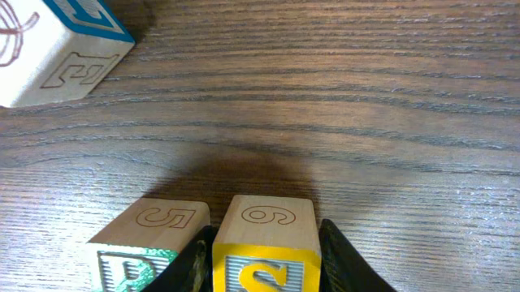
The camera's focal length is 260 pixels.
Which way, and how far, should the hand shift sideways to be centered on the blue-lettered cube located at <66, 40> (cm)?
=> left by 4.7 cm
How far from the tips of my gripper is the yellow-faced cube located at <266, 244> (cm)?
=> about 2.3 cm
